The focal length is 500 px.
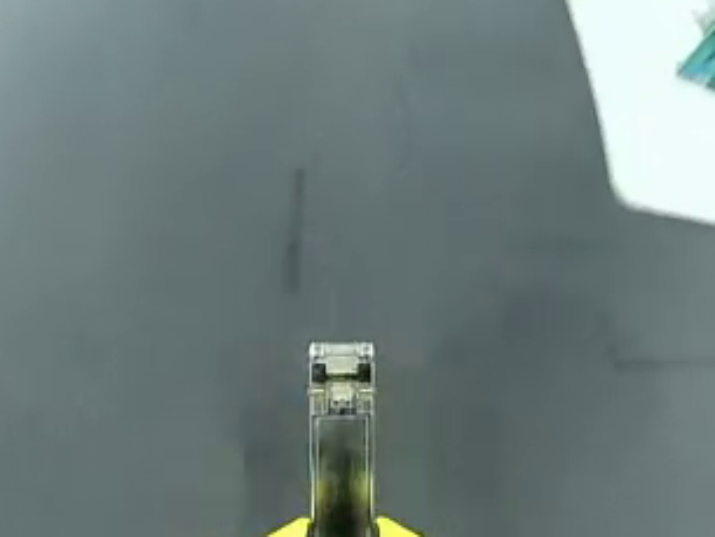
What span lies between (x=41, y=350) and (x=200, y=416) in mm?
62

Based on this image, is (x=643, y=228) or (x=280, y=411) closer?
(x=280, y=411)

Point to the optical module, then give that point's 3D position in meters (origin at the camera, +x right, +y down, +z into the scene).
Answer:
[341,437], at (-0.004, 0.038, 0.108)

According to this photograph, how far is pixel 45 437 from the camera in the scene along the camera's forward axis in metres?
0.128

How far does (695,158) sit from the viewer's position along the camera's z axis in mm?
162

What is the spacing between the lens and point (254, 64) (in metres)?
0.171

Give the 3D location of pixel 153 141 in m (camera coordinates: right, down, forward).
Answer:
(-0.071, -0.046, 0.160)

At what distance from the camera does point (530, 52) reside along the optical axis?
0.582 feet

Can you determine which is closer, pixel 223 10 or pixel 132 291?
pixel 132 291

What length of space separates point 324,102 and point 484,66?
6.2 cm

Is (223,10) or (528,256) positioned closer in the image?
(528,256)

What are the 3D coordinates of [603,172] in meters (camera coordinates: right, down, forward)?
(0.088, -0.037, 0.161)

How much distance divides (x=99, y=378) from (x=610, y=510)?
0.165 metres

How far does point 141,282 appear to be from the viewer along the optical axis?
14.5 cm

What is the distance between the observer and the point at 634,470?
12.9cm

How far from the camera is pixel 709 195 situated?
15.8cm

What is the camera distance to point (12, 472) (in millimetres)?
123

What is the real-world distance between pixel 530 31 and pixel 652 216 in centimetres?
9.0
